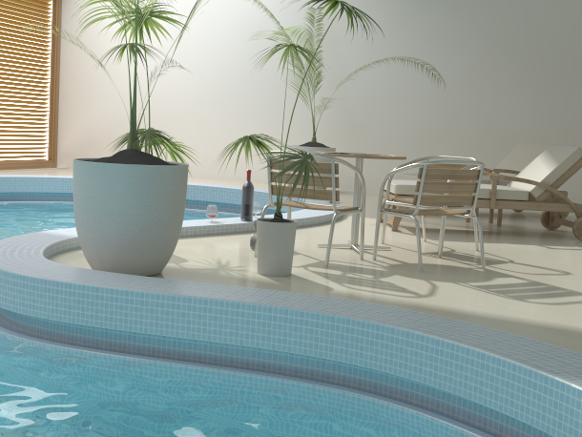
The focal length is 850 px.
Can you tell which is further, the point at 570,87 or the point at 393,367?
the point at 570,87

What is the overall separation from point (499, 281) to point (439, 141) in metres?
7.45

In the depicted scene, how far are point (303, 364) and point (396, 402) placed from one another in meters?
0.51

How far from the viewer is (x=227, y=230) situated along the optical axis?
6918 mm

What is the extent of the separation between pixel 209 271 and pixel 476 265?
77.5 inches

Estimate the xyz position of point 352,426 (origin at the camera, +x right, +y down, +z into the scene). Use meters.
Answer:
(0.24, 0.81, 3.32)

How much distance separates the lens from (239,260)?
18.3ft

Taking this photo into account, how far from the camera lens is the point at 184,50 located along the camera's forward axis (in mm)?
13661

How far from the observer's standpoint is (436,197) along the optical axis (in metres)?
5.66

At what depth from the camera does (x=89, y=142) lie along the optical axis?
1433 cm

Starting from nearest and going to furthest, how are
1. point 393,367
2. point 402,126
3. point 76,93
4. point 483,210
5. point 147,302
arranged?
point 393,367, point 147,302, point 483,210, point 402,126, point 76,93

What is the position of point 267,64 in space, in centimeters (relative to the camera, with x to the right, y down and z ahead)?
(-37, -243, 1325)

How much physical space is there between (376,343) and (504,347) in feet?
1.86

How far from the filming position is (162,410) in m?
3.37

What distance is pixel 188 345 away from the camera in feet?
13.4

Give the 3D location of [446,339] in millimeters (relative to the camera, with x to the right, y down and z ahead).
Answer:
(618, 481, 3395)

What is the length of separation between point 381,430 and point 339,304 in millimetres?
790

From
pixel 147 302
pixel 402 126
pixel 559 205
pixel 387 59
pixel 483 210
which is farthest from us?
pixel 402 126

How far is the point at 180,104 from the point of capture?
1377cm

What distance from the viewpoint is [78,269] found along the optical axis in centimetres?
449

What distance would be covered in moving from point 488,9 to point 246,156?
787cm

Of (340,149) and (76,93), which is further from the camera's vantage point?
(76,93)

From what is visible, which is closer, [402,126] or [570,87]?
[570,87]
